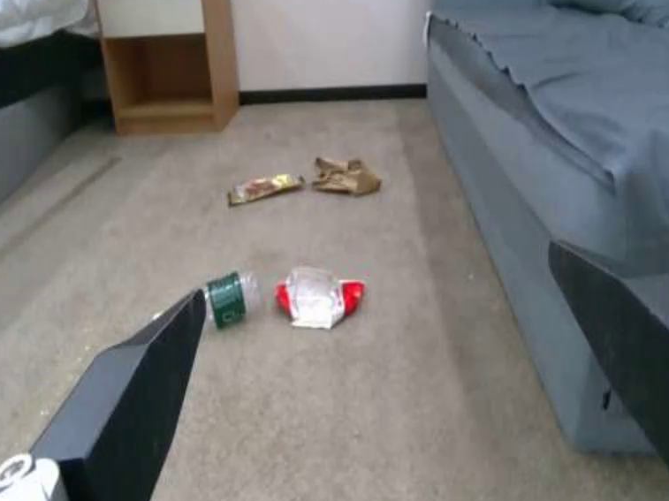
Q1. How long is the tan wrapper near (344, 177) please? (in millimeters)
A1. roughly 173 mm

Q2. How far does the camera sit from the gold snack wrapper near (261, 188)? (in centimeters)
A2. roughly 114.2 cm

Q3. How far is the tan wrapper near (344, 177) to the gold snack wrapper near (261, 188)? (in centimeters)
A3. roughly 22.0 cm

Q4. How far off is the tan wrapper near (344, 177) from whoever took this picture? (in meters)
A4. roughly 1.132 m

